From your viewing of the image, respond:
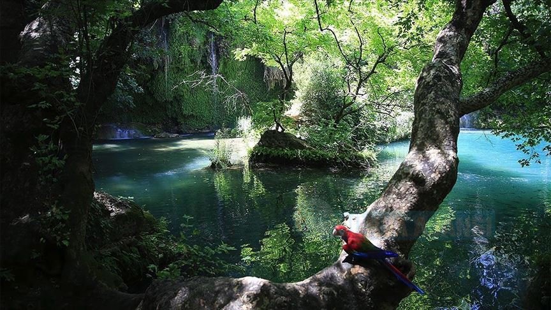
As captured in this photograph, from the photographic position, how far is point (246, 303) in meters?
1.66

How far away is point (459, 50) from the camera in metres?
2.55

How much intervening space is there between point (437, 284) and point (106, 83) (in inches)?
172

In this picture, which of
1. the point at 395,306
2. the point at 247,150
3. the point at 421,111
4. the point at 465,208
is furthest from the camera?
the point at 247,150

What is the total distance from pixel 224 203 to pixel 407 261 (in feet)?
21.4

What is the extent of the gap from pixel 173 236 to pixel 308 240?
2.26 m

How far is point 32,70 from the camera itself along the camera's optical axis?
2508mm

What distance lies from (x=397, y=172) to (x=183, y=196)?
23.8ft

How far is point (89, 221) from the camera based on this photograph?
12.5ft

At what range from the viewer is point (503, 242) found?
5.73m

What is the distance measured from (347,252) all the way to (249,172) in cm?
974

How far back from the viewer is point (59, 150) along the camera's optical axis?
2779 millimetres

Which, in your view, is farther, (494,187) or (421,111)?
(494,187)

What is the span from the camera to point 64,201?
262 cm

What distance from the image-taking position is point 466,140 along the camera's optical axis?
19.0 meters

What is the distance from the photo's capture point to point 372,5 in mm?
10531

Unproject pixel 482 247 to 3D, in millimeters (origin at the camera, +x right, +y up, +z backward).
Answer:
(3243, -1444, -5590)

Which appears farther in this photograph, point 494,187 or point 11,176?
point 494,187

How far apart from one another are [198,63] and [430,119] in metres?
21.7

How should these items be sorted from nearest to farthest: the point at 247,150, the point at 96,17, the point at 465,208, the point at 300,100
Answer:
the point at 96,17, the point at 465,208, the point at 247,150, the point at 300,100

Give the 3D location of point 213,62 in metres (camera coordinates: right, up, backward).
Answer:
(-3.95, 5.89, -22.64)

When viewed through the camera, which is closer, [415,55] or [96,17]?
[96,17]

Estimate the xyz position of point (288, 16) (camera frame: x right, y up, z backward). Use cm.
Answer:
(41, 428, -1107)
